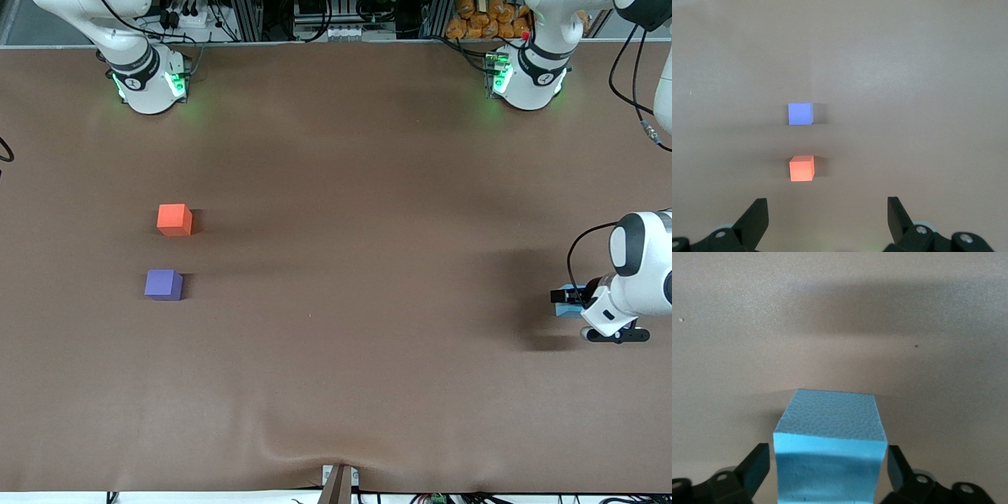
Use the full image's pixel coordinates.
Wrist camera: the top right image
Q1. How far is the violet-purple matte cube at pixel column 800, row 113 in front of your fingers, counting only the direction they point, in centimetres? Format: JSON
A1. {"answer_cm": 40.7}

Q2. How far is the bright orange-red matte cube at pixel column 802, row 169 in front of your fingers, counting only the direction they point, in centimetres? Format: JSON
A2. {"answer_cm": 41.8}

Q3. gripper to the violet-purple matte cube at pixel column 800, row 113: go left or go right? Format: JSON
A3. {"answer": "left"}

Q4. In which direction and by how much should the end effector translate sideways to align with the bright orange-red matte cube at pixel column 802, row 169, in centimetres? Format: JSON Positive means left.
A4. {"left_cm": 10.0}

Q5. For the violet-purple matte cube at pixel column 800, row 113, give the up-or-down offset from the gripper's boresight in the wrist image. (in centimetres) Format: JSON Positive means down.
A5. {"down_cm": -4.8}

